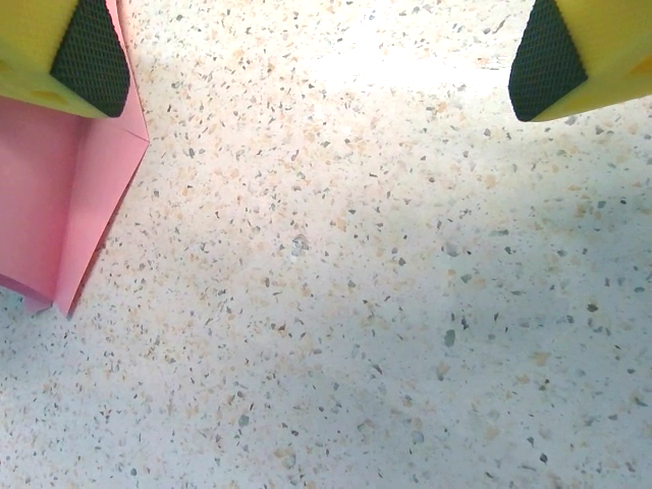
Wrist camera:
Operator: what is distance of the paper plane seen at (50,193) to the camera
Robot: 20.2 cm
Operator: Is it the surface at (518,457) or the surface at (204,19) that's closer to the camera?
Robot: the surface at (518,457)
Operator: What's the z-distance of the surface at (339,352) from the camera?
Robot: 14.2 cm
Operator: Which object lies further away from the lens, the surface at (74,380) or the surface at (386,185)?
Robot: the surface at (74,380)
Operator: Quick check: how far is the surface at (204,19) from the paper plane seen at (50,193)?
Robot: 11.7 cm
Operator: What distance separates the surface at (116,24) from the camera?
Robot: 21.7 cm
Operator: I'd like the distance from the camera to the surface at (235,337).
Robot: 16.0 cm
